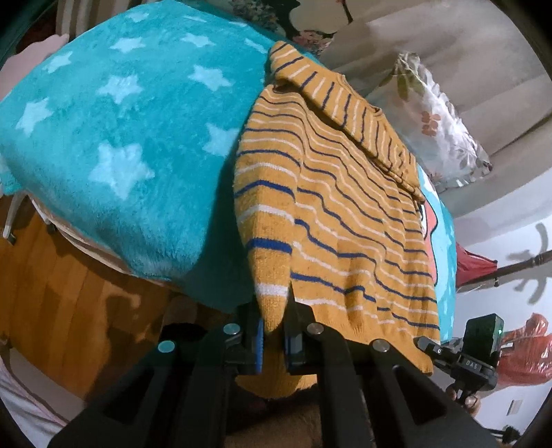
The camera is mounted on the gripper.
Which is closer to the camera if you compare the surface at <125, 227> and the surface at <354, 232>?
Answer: The surface at <125, 227>
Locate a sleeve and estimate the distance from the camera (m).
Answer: <345, 103>, 0.311 metres
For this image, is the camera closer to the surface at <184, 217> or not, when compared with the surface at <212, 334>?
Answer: Nope
